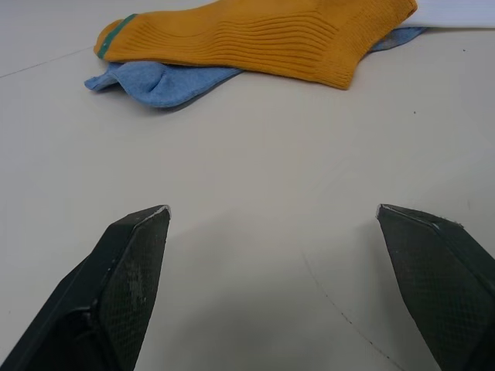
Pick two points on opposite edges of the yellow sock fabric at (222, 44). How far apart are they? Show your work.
Actual size: about 18.9 cm
Opposite edges: (96, 44), (373, 44)
Apparent size = 373 - 96 = 277 px
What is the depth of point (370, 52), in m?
0.19
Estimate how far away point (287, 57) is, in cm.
17.9
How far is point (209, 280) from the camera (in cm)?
11.1
